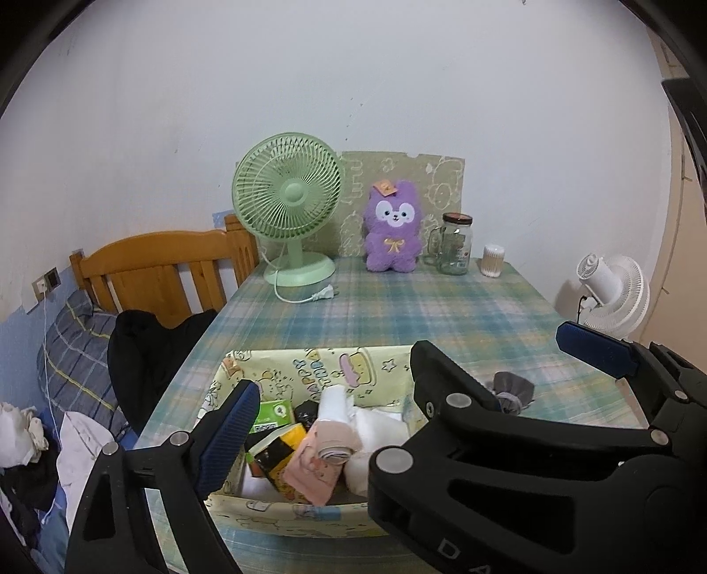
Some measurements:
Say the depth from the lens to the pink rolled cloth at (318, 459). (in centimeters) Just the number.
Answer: 18
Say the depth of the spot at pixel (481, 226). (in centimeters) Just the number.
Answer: 68
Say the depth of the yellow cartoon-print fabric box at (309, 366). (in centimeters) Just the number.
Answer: 25
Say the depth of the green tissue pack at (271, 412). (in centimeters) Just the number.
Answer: 22
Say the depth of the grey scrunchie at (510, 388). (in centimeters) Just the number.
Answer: 27
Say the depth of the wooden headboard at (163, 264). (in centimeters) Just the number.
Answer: 71
